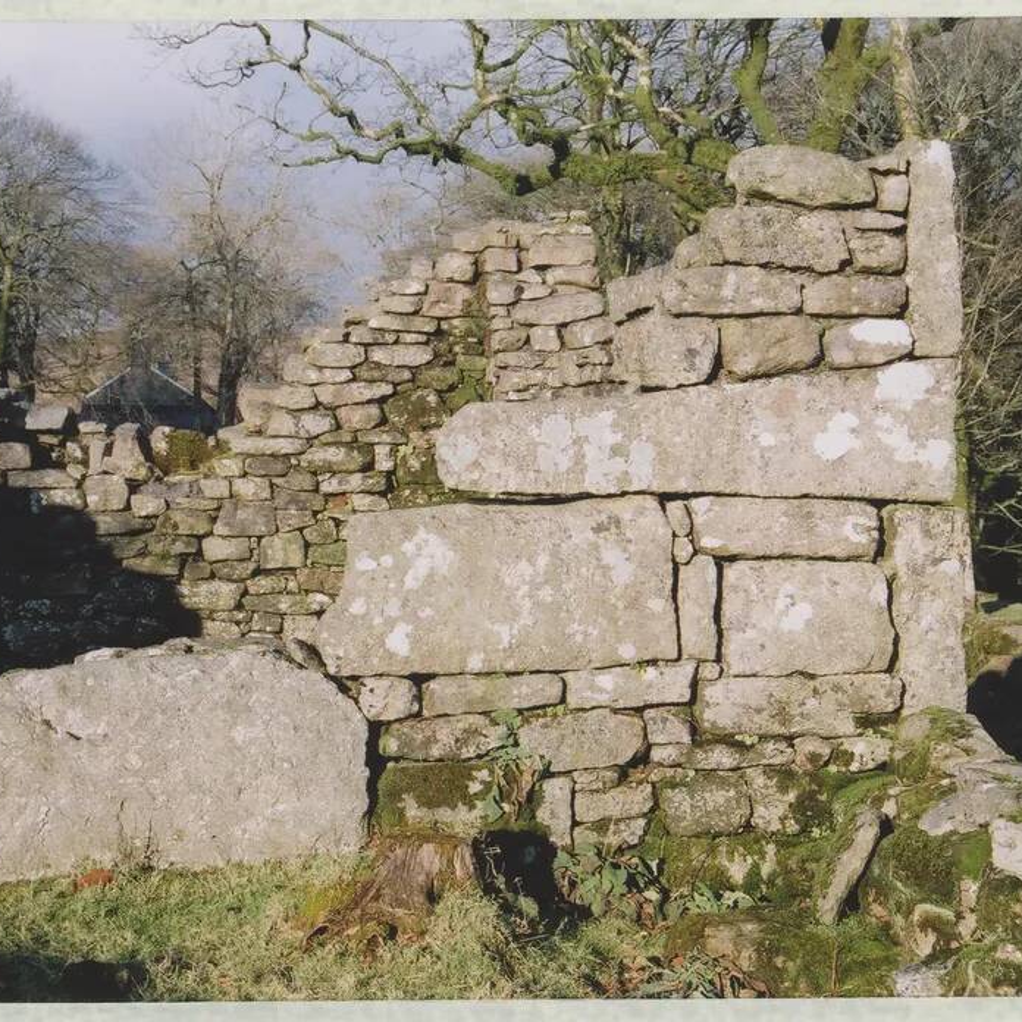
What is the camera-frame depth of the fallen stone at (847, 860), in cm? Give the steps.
Edges: (880, 809), (820, 924)
Real size across the line of sight ≈ 42.8 cm
Apparent size = √((880 - 820)² + (924 - 809)²) = 130 px
Focal length ≈ 1180 px
Depth = focal length × real size / apparent size = 1180 × 42.8 / 130 = 388.5 cm
